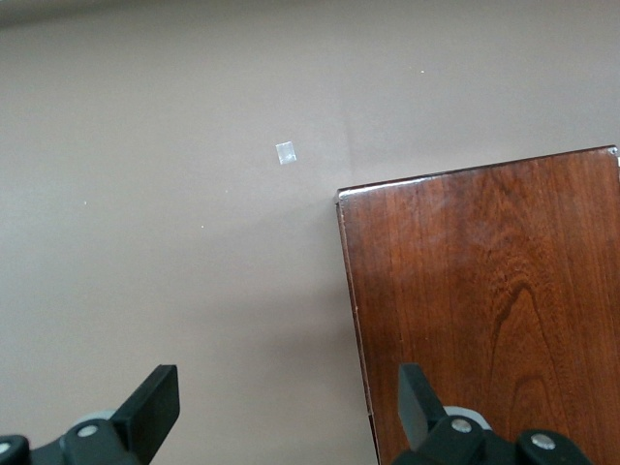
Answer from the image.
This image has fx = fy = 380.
- which farther pixel (278, 387) or pixel (472, 177): pixel (278, 387)
- depth at pixel (335, 159): 22 inches
- true distance pixel (143, 350) to pixel (335, 159): 16 inches
- pixel (581, 294) → pixel (472, 177) length: 6 inches
